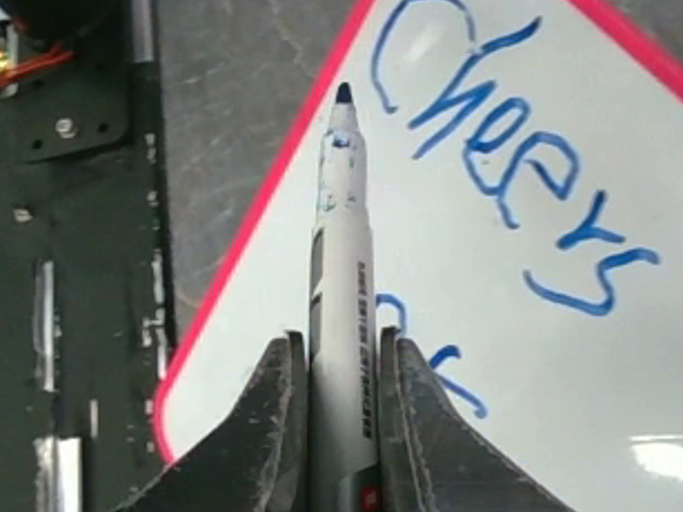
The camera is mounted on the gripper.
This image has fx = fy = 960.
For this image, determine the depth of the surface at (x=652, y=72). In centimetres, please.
The camera is 24.9 cm from the surface at (x=652, y=72).
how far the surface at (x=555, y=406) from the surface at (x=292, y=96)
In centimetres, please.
The distance is about 28.0 cm.
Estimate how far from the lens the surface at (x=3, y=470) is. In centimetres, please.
48.2 cm.
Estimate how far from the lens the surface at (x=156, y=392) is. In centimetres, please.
That's 43.3 cm.
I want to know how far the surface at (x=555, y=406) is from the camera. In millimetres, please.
That's 283 mm.
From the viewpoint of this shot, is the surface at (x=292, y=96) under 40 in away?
yes
